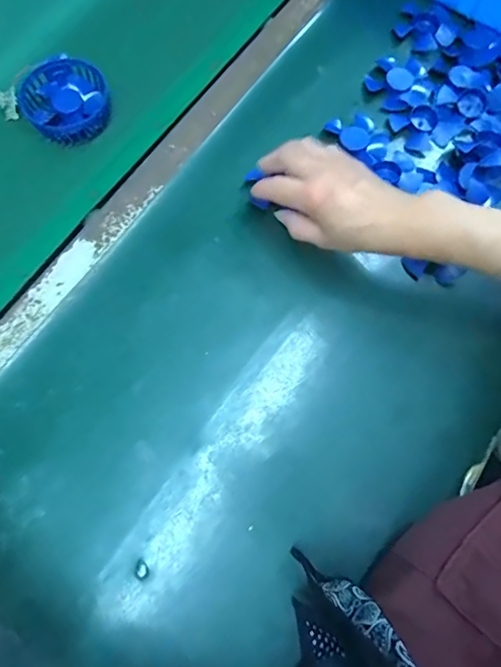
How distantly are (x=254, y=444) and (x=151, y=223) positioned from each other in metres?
0.233

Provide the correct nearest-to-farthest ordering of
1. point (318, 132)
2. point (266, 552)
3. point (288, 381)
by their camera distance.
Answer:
point (266, 552)
point (288, 381)
point (318, 132)

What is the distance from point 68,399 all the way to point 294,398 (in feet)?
0.662

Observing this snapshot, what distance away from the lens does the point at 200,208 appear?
0.445m

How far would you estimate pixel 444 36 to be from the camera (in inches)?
20.70

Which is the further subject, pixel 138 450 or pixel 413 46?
pixel 413 46

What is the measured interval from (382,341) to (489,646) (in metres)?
0.250

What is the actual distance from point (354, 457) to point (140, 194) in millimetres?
332

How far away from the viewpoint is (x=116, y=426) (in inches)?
15.41

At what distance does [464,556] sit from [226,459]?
19.6 centimetres

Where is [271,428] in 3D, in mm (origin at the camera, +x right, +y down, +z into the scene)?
(19, 84, 399)

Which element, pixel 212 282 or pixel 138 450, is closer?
pixel 138 450

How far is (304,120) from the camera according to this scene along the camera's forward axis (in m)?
0.483

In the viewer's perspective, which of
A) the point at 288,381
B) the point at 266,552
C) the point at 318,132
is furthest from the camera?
the point at 318,132

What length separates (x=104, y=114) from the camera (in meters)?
0.479

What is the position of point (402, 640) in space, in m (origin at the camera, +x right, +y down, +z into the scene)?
(0.085, 0.173, 0.253)

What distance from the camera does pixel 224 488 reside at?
38.2 cm

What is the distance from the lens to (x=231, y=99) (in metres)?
0.501

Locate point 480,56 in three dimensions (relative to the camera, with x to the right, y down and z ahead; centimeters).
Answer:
(26.6, -32.1, 52.1)

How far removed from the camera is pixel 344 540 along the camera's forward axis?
377 mm

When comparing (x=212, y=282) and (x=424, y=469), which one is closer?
(x=424, y=469)

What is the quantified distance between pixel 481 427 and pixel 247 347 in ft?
0.731

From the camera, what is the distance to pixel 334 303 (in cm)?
43.2
